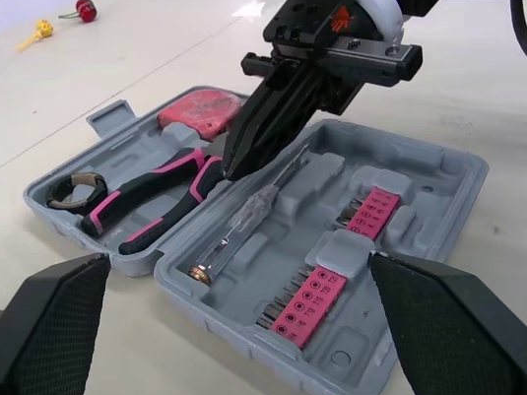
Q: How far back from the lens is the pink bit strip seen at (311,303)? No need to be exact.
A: Roughly 0.18 m from the viewpoint.
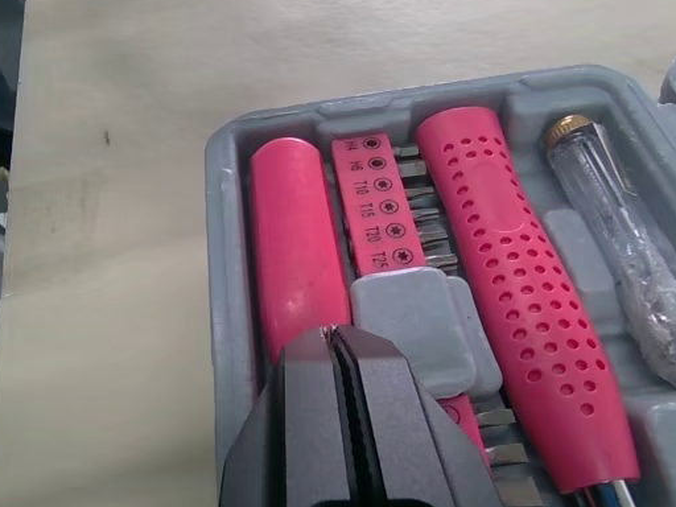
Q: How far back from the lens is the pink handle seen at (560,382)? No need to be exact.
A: Roughly 0.10 m from the viewpoint.
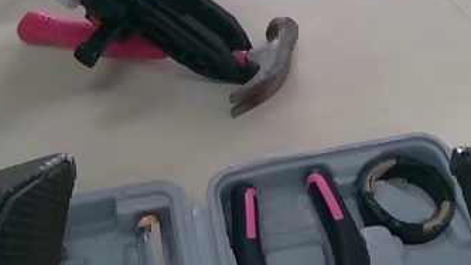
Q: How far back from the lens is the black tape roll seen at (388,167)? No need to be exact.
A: Roughly 0.27 m from the viewpoint.
